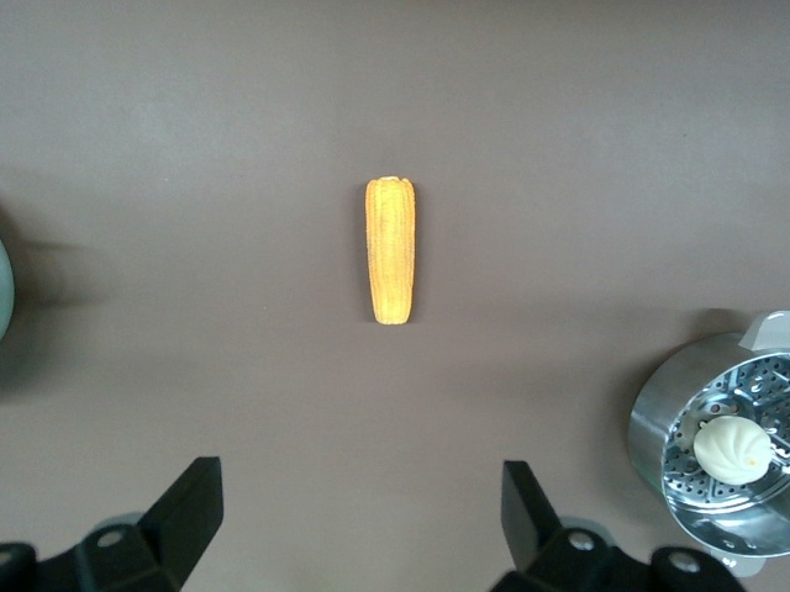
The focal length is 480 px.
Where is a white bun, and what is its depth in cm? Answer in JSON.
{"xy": [732, 448], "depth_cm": 54.5}
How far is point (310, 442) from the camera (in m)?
0.579
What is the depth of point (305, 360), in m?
0.558
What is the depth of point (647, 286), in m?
0.545
